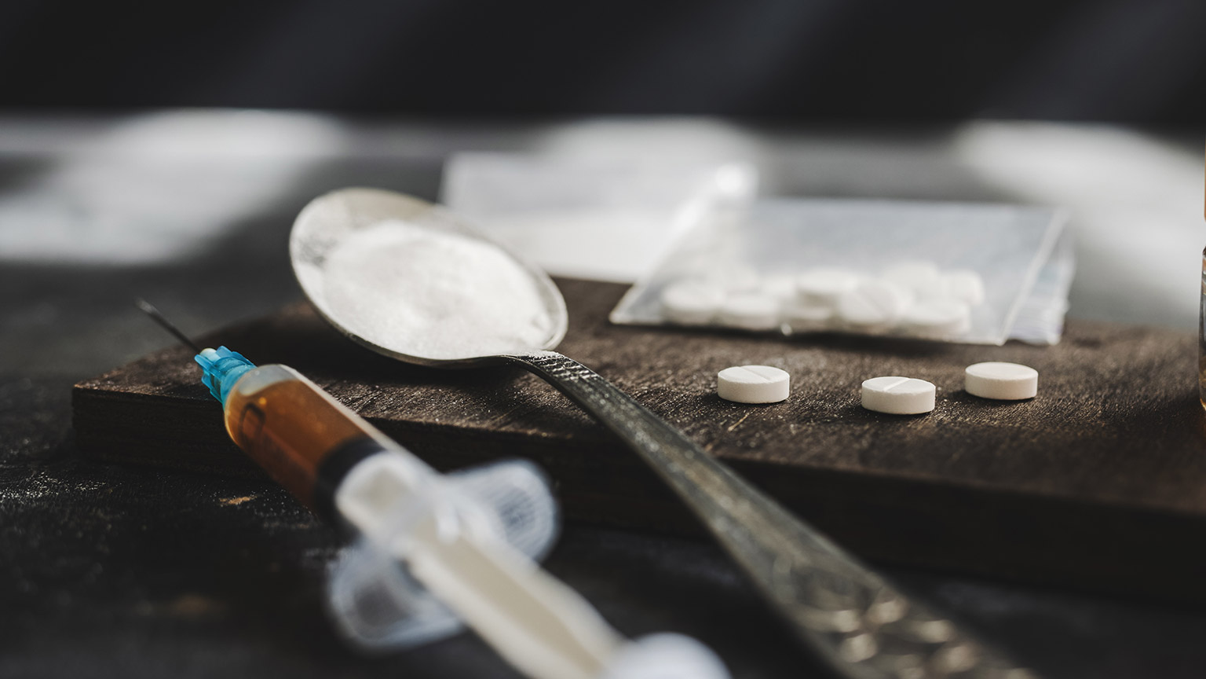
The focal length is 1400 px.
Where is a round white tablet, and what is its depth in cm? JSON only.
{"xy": [1001, 381], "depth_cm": 17.4}
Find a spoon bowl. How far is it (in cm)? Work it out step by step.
Pixel: (377, 310)
Endpoints: (290, 235), (562, 336)
Size in pixels = √((562 - 290)² + (336 - 235)²) = 290 px
Physical size ≈ 4.2 cm
Depth = focal length × physical size / size in pixels = 1400 × 4.2 / 290 = 20.3 cm
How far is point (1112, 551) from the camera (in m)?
0.143
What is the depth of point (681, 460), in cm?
14.5
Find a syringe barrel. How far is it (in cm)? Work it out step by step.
Pixel: (298, 433)
Endpoints: (234, 384), (348, 470)
Size in pixels = √((348 - 234)² + (470 - 384)²) = 143 px
Physical size ≈ 1.5 cm
Depth = focal length × physical size / size in pixels = 1400 × 1.5 / 143 = 14.7 cm
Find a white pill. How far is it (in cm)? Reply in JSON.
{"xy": [753, 384], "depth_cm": 17.2}
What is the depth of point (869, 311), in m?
0.205
